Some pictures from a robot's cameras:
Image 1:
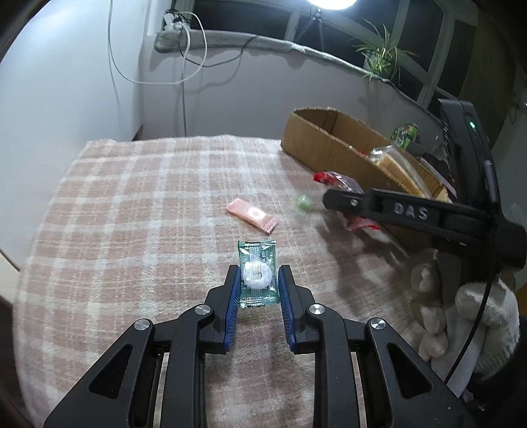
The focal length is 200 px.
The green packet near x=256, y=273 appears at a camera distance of 0.118 m.
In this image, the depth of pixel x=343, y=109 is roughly 0.669 m.
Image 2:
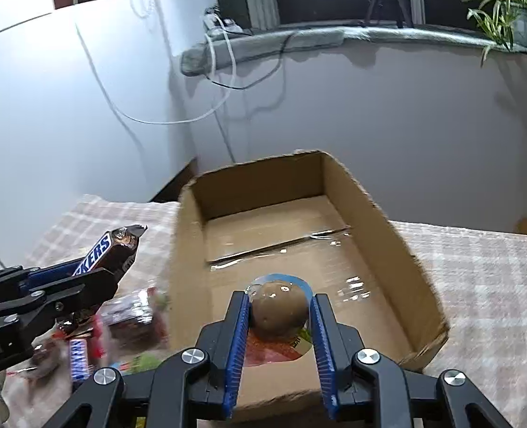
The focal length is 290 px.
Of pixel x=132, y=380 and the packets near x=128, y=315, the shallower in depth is pixel x=132, y=380.
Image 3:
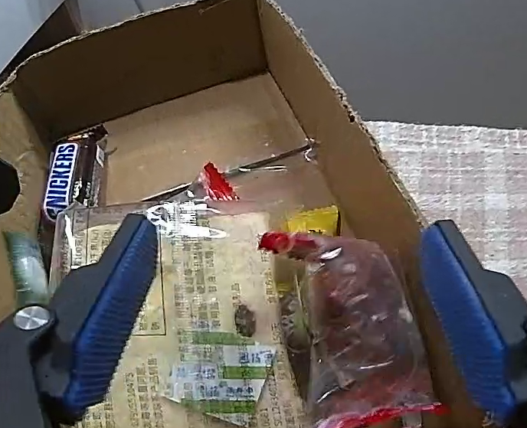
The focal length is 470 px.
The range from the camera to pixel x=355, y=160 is 0.188 m.
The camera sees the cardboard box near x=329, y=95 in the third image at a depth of 0.195 m.
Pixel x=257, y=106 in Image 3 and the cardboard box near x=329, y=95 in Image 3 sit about 0.083 m from each other.
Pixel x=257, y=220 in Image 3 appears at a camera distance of 0.174 m.
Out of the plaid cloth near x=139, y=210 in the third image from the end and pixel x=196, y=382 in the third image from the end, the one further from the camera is the plaid cloth near x=139, y=210 in the third image from the end.
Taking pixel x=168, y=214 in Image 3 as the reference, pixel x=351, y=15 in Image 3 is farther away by 0.440 m.
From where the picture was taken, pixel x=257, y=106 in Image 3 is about 0.271 m away.
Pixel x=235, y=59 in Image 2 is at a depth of 0.618 m.
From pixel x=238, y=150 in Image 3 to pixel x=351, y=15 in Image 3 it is 0.446 m.
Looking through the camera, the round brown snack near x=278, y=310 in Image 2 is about 0.115 m away.
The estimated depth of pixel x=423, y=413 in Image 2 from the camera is 0.059 m.
